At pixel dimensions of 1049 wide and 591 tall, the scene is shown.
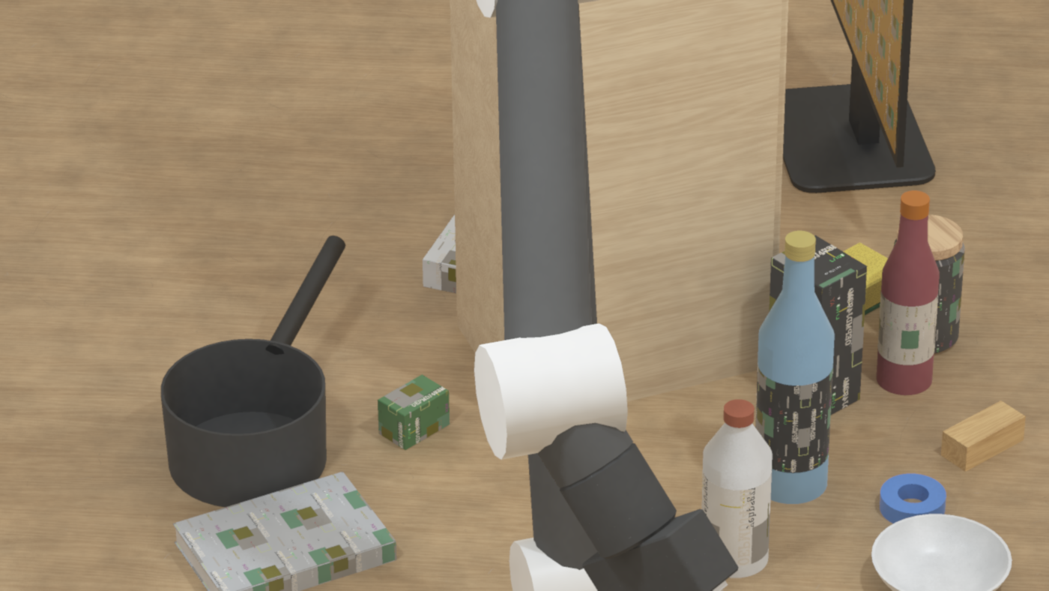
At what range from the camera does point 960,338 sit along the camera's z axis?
4060 millimetres

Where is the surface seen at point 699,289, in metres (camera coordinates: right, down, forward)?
(0.184, -0.007, 3.923)

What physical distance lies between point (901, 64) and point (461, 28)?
51.7 cm

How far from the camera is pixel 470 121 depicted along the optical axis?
3.876 meters

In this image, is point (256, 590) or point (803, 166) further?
point (803, 166)

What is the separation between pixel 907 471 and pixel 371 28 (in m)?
1.083

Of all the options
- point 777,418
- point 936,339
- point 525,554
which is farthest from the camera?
point 936,339

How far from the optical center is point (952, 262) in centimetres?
397.0

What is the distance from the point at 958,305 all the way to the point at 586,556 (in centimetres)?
69.3

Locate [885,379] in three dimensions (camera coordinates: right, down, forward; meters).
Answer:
(0.385, 0.090, 3.975)

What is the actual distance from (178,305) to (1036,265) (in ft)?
3.146

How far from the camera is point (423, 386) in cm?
391.6

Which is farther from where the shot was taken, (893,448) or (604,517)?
(893,448)

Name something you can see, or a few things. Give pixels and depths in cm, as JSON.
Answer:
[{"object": "bottle", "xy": [796, 379], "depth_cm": 373.1}, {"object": "block", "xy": [983, 436], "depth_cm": 386.0}]

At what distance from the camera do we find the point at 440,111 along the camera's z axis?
4455 mm

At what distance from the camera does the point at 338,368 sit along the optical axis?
402.3 centimetres

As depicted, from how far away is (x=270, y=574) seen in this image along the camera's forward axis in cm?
369.3

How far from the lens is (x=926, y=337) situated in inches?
155.07
